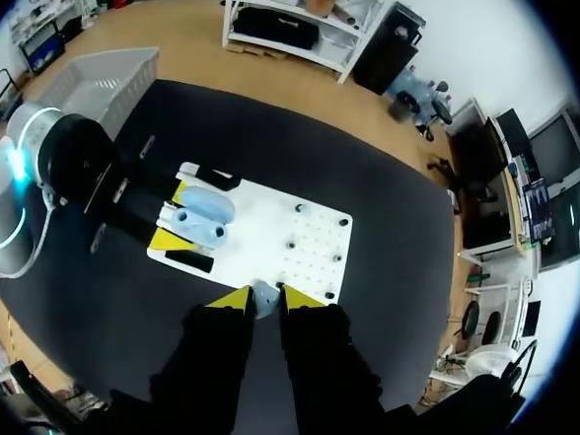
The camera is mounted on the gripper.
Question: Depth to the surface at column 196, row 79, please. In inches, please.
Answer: 48.7 in.

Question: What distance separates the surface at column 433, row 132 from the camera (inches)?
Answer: 74.9 in.

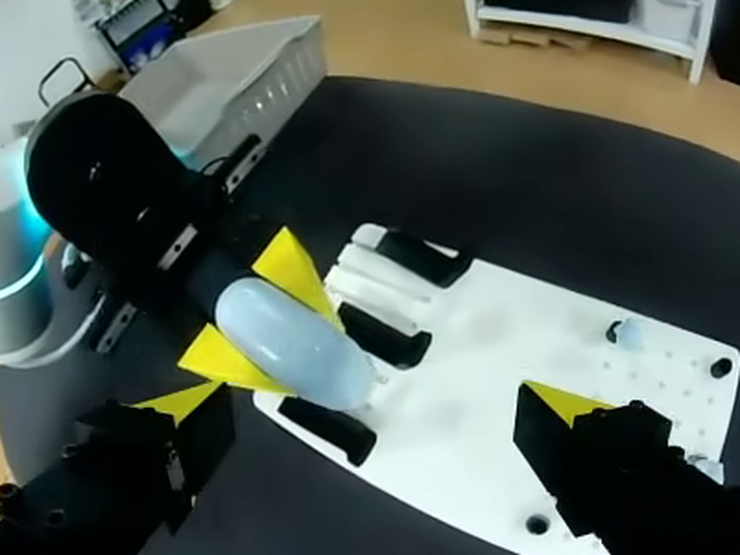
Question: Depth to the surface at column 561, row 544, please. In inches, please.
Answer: 6.2 in.

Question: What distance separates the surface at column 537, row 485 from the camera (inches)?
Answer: 7.1 in.

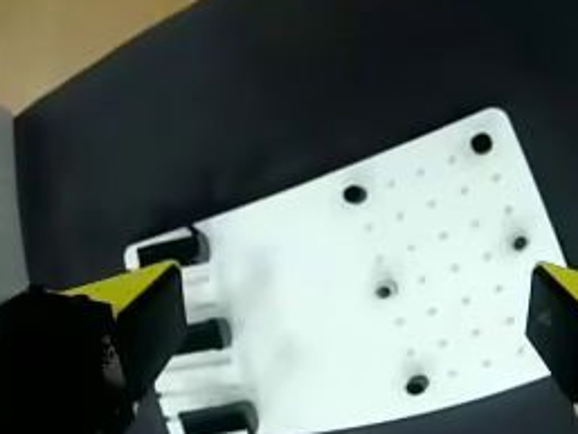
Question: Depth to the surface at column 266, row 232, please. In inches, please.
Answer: 12.5 in.

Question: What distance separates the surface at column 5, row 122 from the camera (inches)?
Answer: 19.0 in.

